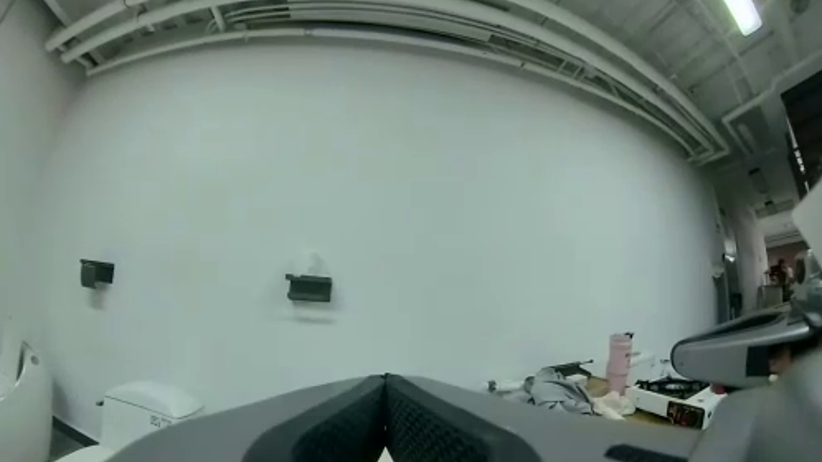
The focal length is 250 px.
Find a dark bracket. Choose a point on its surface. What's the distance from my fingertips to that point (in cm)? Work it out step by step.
Where the fingertips would meet: at (398, 371), depth ~ 11.0 cm
Dark bracket: at (306, 287), depth ~ 98.2 cm
Forward = object depth - fingertip depth = 98.2 - 11.0 = 87.2 cm
Right of the fingertips ~ -31.4 cm
Down from the fingertips ~ 7.2 cm
Straight-line distance = sqrt(forward**2 + right**2 + down**2) = sqrt(87.2**2 + (-31.4)**2 + 7.2**2) = 93.0 cm
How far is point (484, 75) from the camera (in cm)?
129.5
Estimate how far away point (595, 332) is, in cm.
109.6
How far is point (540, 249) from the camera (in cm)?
113.1
